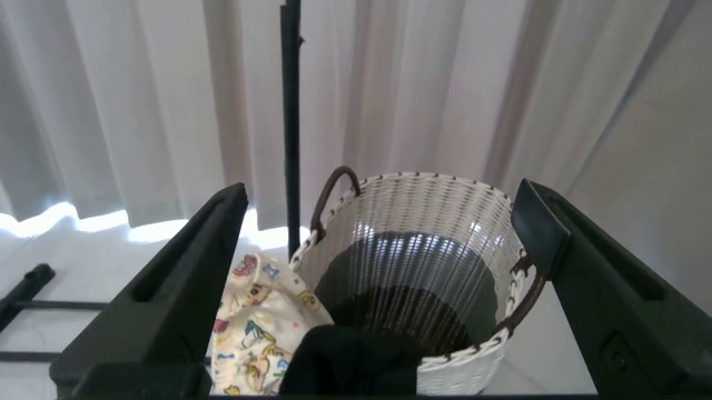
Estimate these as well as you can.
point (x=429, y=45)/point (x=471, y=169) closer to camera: Point (x=429, y=45)
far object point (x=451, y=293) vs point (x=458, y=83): Point (x=458, y=83)
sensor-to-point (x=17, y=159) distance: 41.6 in
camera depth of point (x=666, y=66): 38.2 in
